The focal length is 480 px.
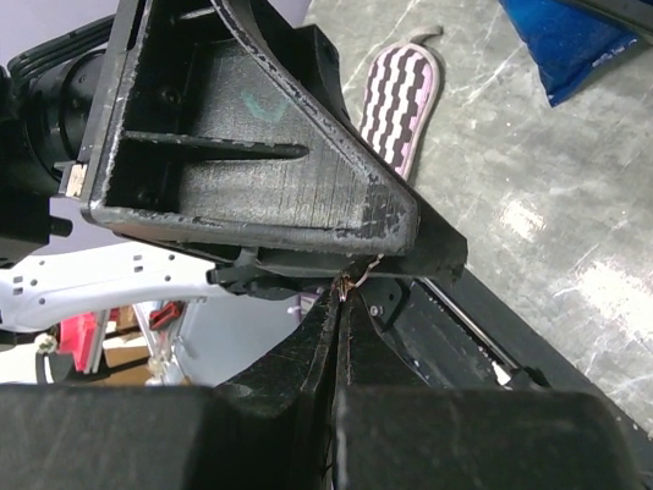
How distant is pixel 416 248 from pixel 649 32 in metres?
0.234

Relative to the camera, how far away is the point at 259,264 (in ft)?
0.586

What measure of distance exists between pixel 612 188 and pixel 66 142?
31.5 centimetres

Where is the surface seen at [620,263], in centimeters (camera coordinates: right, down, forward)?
(19.4, 1.2, 30.4)

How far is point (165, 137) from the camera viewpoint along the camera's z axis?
0.129 m

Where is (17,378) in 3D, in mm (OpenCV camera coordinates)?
(-1467, 635, 2382)

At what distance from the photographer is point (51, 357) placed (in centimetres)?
162.8

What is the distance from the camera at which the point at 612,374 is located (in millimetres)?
305

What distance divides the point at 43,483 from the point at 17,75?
20.4 cm

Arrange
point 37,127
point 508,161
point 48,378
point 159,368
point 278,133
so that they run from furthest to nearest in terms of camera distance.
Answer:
1. point 48,378
2. point 159,368
3. point 508,161
4. point 37,127
5. point 278,133

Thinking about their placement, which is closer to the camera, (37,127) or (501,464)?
(501,464)

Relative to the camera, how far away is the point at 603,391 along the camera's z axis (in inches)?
12.15

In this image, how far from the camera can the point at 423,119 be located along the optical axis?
43.7cm

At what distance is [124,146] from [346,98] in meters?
0.443

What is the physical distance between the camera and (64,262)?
431mm

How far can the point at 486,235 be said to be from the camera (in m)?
0.388

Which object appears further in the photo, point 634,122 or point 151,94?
point 634,122

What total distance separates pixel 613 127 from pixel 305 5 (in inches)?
18.06

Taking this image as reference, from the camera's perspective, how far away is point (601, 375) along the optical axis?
0.310m

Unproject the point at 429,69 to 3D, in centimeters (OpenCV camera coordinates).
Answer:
(9.4, -15.9, 42.7)

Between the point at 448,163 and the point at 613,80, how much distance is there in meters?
0.146

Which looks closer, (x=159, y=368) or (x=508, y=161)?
(x=508, y=161)

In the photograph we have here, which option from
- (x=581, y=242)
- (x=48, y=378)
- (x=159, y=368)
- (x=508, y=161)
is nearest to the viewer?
(x=581, y=242)
